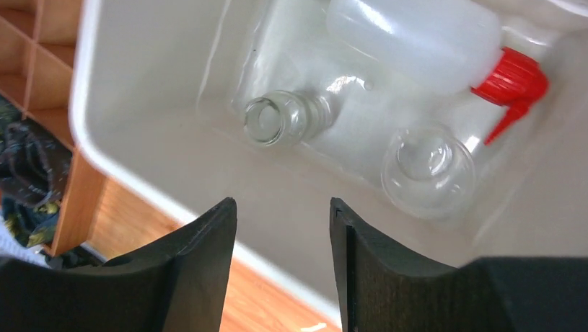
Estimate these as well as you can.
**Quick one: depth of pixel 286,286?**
6.5 inches

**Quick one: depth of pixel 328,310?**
6.3 inches

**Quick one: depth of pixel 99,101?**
7.7 inches

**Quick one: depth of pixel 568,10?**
7.1 inches

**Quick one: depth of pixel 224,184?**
8.4 inches

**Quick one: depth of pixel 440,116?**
9.7 inches

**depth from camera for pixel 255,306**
14.7 inches

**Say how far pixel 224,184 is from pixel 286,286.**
3.3 inches

